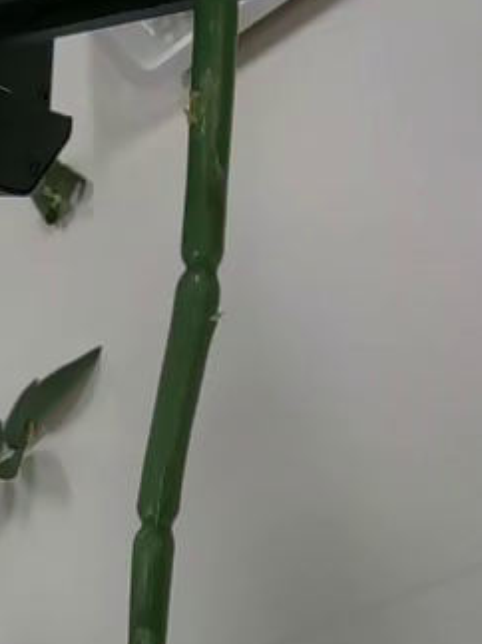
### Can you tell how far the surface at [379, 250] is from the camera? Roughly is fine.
Depth: 19 inches.

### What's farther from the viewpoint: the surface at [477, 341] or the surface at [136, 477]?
I think the surface at [136, 477].

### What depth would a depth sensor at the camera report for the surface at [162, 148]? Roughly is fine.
Around 27 inches.

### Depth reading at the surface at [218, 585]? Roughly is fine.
The camera is 17 inches from the surface at [218, 585].

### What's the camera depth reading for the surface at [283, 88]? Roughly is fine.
Maybe 25 inches.

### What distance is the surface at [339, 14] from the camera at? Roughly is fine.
Roughly 25 inches from the viewpoint.

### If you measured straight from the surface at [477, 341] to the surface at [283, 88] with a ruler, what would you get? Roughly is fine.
Just about 12 inches.

